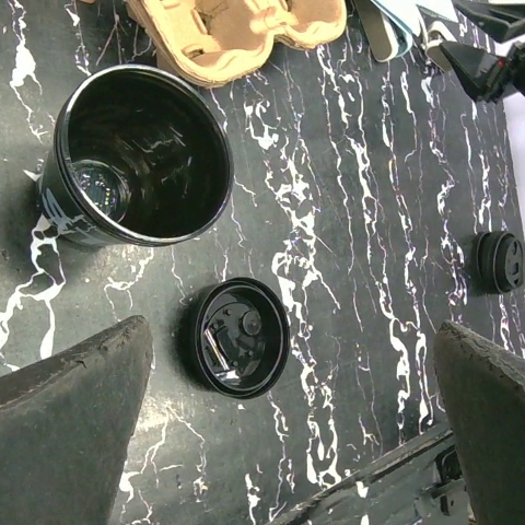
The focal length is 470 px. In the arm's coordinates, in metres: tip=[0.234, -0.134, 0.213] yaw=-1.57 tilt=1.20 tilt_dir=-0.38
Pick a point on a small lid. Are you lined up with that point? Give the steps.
Small lid: at (241, 322)
Where the gripper would land if it went straight down: (74, 334)
Offset right in the picture: about 0.123 m
Offset up in the picture: about 0.012 m
Picture right, in the arm's axes = (cos(yaw), sin(yaw)) = (cos(-1.57), sin(-1.57)) = (0.001, -1.000)
Picture up, in the arm's axes = (-sin(yaw), cos(yaw)) = (1.000, 0.001)
Move = offset right * picture right + offset up * picture up = 0.123 * (0.001, -1.000) + 0.012 * (1.000, 0.001) = (0.012, -0.123) m
Goal = tip + move = (0.234, -0.134) + (0.012, -0.123) = (0.246, -0.257) m
Distance to move = sqrt(0.012^2 + (-0.123)^2) = 0.124 m
Lined up (within 0.02 m)? 0.124 >= 0.02, so no
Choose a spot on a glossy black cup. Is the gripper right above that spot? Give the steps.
Glossy black cup: at (138, 172)
Where the gripper would land if it went straight down: (74, 334)
Offset right in the picture: about 0.020 m
Offset up in the picture: about 0.102 m
Picture right, in the arm's axes = (cos(yaw), sin(yaw)) = (cos(-1.57), sin(-1.57)) = (0.001, -1.000)
Picture up, in the arm's axes = (-sin(yaw), cos(yaw)) = (1.000, 0.001)
Move = offset right * picture right + offset up * picture up = 0.020 * (0.001, -1.000) + 0.102 * (1.000, 0.001) = (0.102, -0.020) m
Goal = tip + move = (0.234, -0.134) + (0.102, -0.020) = (0.336, -0.154) m
Distance to move = sqrt(0.102^2 + (-0.020)^2) = 0.104 m
Lined up (within 0.02 m)? 0.104 >= 0.02, so no
